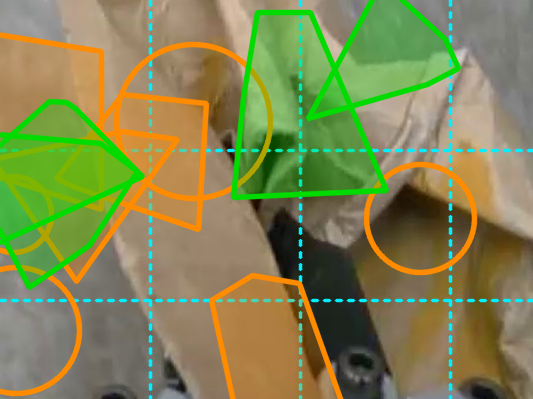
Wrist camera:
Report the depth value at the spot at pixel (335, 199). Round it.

6in

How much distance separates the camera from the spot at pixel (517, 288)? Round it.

5in

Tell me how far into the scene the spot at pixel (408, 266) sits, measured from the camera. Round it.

6in

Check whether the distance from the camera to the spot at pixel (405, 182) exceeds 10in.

no

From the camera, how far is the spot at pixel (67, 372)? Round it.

6in

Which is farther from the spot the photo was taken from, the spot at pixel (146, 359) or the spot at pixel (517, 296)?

the spot at pixel (146, 359)

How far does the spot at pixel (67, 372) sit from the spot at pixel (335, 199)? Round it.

3in

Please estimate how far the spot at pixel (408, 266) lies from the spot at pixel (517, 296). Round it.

1in

